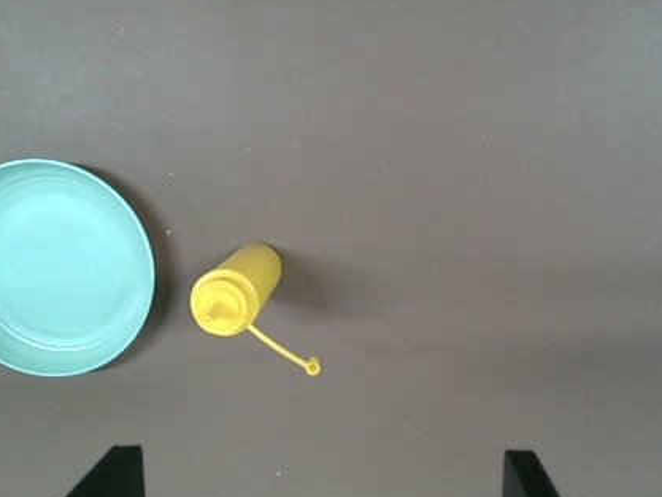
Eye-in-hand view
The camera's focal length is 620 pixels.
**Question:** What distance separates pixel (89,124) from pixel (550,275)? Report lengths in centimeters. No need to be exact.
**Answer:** 44 cm

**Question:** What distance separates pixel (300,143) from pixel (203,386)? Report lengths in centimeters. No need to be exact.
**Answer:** 25 cm

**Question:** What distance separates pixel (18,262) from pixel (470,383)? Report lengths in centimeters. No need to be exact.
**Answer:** 43 cm

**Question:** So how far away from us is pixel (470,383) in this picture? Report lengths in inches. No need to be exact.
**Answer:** 22 in

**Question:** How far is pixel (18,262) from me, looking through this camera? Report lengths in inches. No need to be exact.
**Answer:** 23 in

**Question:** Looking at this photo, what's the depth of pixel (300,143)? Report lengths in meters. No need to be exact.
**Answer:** 0.55 m

